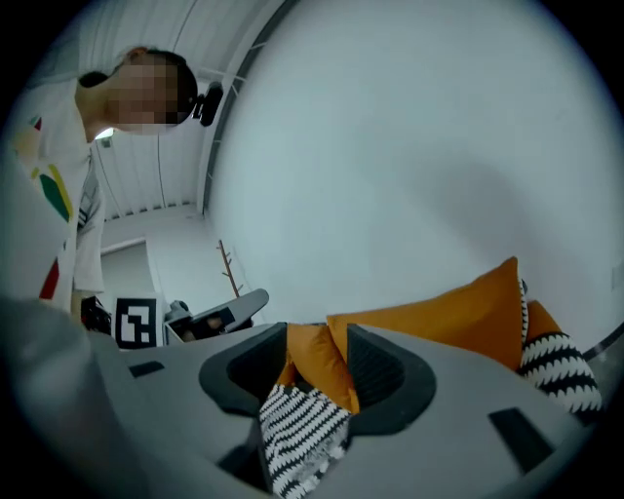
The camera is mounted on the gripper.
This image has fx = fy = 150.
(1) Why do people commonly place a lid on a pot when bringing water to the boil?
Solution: A lid retains heat and steam, so the water boils sooner.
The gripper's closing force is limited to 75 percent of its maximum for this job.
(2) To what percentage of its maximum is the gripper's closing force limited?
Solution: 75 percent
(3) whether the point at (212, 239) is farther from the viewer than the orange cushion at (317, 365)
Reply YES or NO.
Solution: YES
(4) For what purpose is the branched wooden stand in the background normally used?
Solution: Hanging coats and hats
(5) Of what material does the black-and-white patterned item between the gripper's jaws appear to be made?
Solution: It appears to be made of woven or knitted fabric.
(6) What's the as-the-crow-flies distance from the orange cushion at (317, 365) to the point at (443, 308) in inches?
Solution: That's roughly 16.6 inches.
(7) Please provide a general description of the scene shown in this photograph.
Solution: The wide-angle view looks past a grey and black gripper towards orange cushions and black-and-white patterned fabric. A person wearing a white top with colourful shapes stands at the left, beneath a pale ceiling. A large, plain, light-coloured wall fills much of the background.
